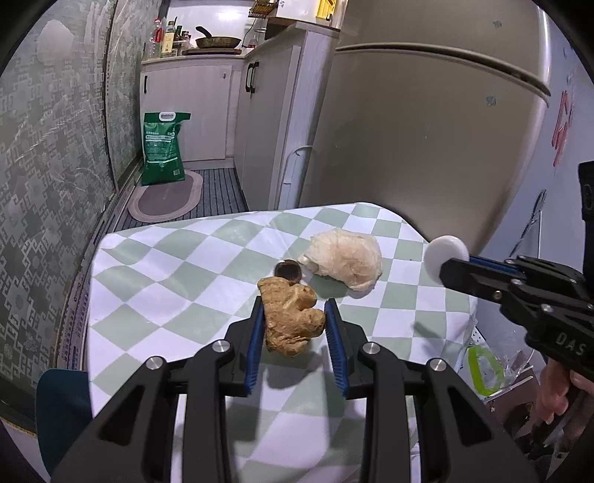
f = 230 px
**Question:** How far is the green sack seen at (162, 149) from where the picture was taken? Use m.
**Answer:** 1.013 meters

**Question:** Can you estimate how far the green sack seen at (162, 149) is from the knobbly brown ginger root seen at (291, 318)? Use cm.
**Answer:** 129.0 centimeters

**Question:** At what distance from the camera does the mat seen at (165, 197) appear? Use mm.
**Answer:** 1009 millimeters

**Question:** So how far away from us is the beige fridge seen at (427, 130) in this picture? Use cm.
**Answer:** 20.0 centimeters

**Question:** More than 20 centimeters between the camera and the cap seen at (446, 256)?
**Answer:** No

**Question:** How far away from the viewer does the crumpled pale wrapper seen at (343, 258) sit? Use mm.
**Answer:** 171 millimeters

